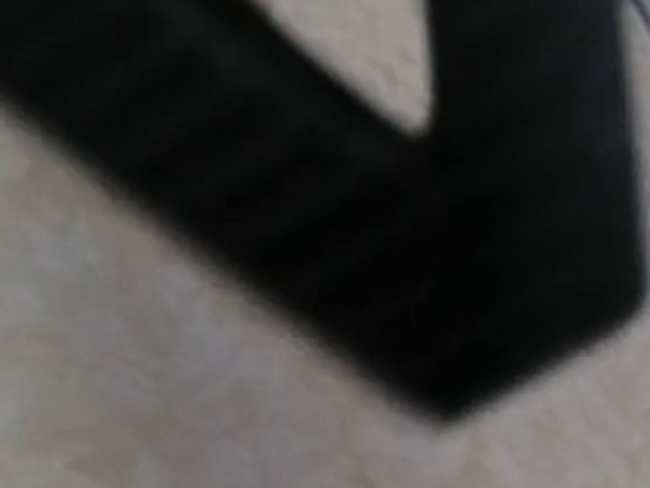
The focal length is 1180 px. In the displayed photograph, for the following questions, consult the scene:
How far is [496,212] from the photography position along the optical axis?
2.43 inches

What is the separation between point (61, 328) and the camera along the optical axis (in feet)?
1.25

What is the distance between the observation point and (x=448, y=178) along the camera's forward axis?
0.06m

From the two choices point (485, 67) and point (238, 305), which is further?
point (238, 305)

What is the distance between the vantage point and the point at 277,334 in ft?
1.41

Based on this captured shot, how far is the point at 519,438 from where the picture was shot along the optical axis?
0.46 meters

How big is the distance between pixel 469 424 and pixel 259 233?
0.40 meters

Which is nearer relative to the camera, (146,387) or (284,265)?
(284,265)

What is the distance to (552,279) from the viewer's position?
63mm

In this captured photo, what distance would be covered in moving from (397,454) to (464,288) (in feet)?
1.21

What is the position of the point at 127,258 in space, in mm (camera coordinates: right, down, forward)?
(-70, 5, 416)

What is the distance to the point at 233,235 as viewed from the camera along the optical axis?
0.06 m

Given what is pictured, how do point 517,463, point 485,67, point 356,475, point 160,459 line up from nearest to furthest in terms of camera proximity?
point 485,67, point 160,459, point 356,475, point 517,463

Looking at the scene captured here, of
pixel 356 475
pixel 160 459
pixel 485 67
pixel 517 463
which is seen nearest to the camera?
pixel 485 67

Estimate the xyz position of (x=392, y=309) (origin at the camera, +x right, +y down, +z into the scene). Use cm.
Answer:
(0.4, 0.4, 6.3)

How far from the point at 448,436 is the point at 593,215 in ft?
1.28

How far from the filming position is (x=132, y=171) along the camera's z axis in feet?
0.20

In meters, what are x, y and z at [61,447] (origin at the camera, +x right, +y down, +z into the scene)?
(-0.082, 0.062, 0.356)

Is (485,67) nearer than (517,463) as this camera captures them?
Yes

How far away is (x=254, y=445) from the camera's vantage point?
394 mm

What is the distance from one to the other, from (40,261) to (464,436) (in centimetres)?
17.4
